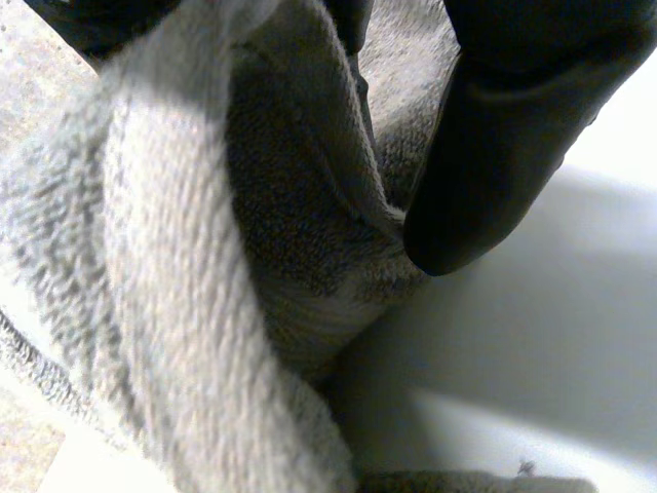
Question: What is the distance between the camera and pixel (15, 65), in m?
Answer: about 0.559m

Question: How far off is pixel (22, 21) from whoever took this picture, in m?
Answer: about 0.564m

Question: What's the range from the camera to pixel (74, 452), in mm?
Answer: about 520mm

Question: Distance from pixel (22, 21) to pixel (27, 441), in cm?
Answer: about 59.1cm

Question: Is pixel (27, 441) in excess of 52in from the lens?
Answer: no

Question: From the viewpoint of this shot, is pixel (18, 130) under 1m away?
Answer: yes

